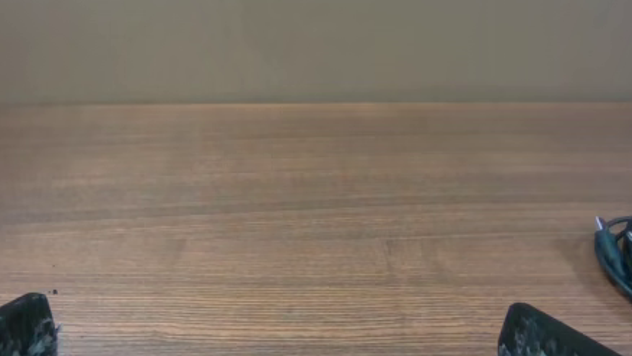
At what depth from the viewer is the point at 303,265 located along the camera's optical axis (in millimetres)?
358

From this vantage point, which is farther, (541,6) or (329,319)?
(541,6)

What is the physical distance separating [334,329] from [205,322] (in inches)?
3.33

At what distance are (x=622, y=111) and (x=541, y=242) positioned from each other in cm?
33.3

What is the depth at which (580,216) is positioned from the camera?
42.0cm

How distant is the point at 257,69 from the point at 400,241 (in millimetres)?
328

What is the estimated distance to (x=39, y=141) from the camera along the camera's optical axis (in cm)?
51.6

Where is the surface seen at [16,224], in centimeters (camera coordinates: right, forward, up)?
(-26.0, 38.9, -4.0)

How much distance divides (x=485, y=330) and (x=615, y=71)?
49.3cm

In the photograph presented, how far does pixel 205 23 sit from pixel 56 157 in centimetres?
23.9

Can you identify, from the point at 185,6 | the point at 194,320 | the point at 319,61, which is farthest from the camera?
the point at 319,61

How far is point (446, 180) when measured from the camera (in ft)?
1.52

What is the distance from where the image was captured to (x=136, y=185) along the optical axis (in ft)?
1.46

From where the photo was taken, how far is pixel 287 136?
1.764 feet

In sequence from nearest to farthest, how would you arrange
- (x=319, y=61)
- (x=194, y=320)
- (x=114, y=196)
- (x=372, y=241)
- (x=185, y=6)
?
(x=194, y=320) < (x=372, y=241) < (x=114, y=196) < (x=185, y=6) < (x=319, y=61)

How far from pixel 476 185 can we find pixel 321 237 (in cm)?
17.2

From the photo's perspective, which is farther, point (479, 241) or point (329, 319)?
point (479, 241)

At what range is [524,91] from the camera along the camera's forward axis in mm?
645

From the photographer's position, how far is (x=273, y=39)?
0.59 metres

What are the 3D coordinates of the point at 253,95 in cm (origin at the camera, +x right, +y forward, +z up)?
(-8.6, 62.6, 11.2)

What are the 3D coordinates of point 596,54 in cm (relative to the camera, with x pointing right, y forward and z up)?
(36.3, 62.2, 16.2)

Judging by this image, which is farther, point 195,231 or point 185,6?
point 185,6

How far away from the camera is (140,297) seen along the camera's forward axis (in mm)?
325
